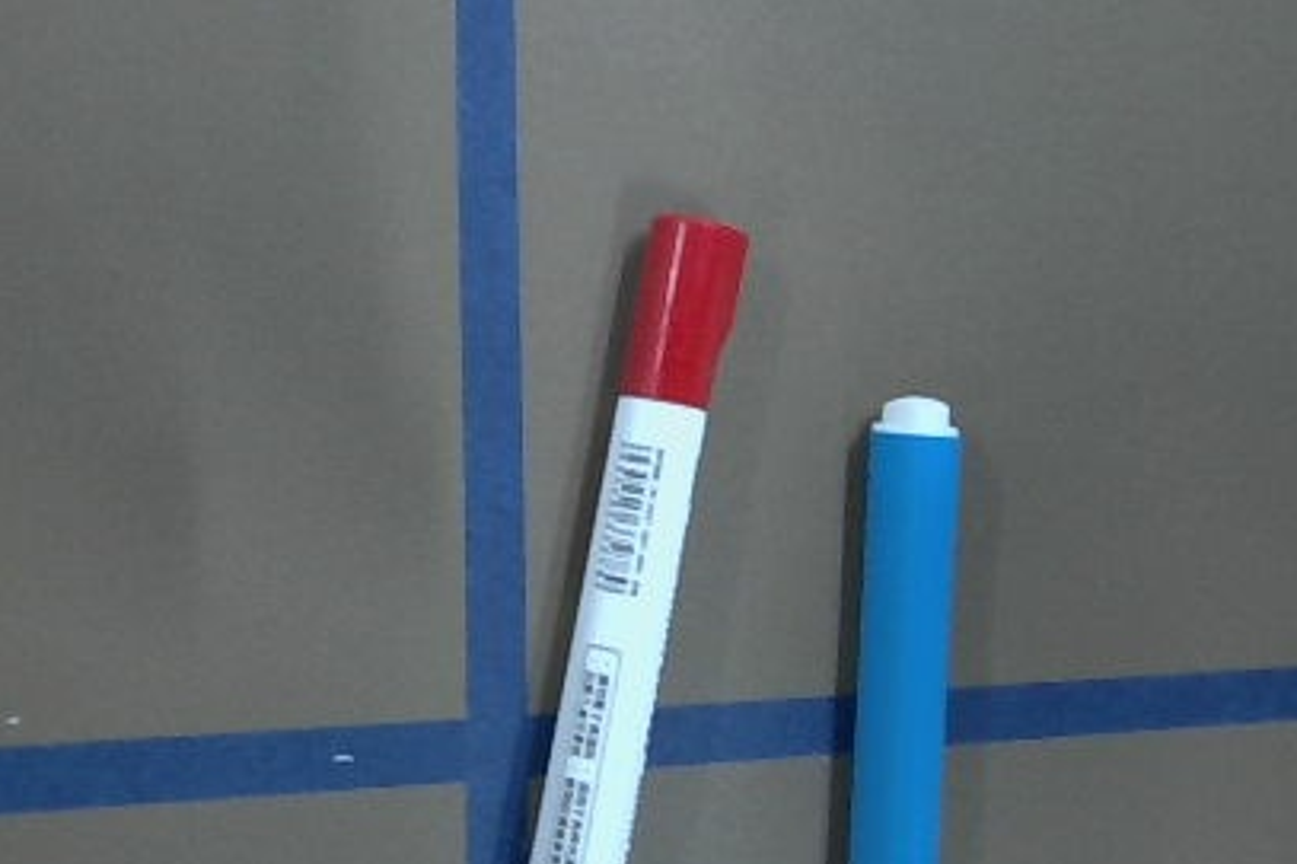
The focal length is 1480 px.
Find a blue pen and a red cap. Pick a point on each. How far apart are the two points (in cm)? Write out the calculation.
Blue pen: pixel (912, 447), depth ≈ 25.2 cm
Red cap: pixel (693, 259), depth ≈ 24.5 cm
Difference across the image ≈ 4.9 cm
Depth difference = 25.2 - 24.5 = 0.7 cm
Straight-line distance = √(difference across the image² + depth difference²) = √(4.9² + 0.7²) = 4.9 cm
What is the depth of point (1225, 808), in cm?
27.6
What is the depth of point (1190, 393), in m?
0.280
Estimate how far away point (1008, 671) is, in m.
0.267
